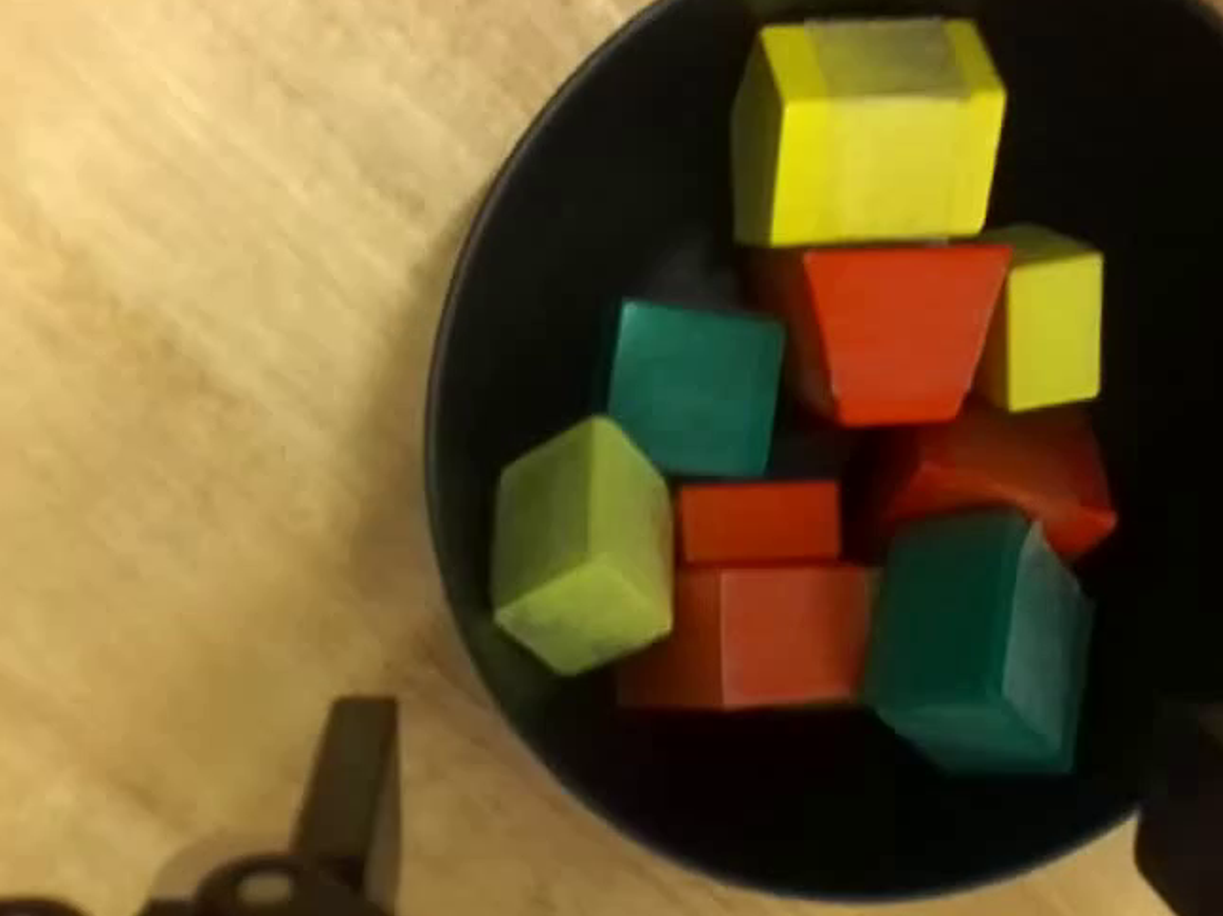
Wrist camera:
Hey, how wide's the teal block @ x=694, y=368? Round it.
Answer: 3 cm
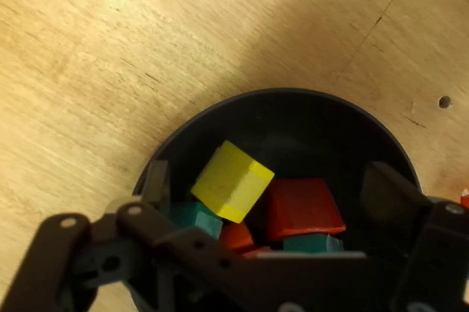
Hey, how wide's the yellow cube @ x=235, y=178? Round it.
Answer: 4 cm
